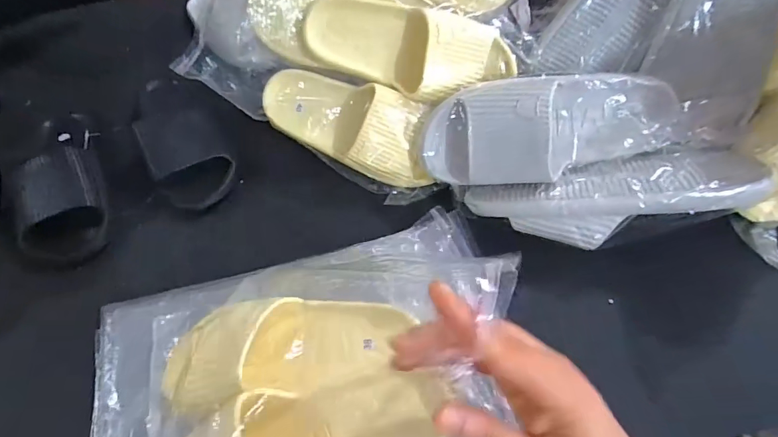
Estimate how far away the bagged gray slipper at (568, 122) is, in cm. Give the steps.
Edge pixels: (423, 132), (679, 119)
Actual size across the view: about 26.2 cm
Apparent size = sqrt((679 - 423)^2 + (132 - 119)^2) = 256 px
Focal length: about 430 px
Depth = focal length * actual size / apparent size = 430 * 26.2 / 256 = 44.0 cm
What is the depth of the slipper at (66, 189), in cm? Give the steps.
Edge pixels: (57, 118), (63, 265)
Actual size across the view: about 19.3 cm
Apparent size = sqrt((63 - 57)^2 + (265 - 118)^2) = 147 px
Depth = focal length * actual size / apparent size = 430 * 19.3 / 147 = 56.5 cm
